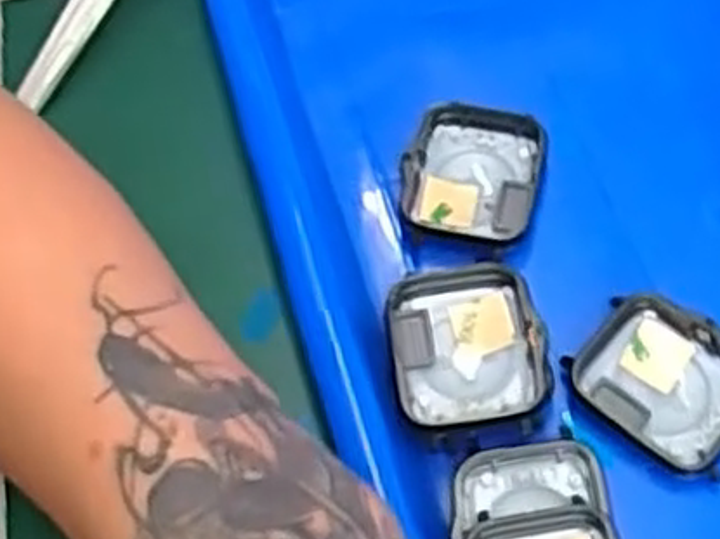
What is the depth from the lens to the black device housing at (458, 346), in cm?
30.9
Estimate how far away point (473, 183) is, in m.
0.34
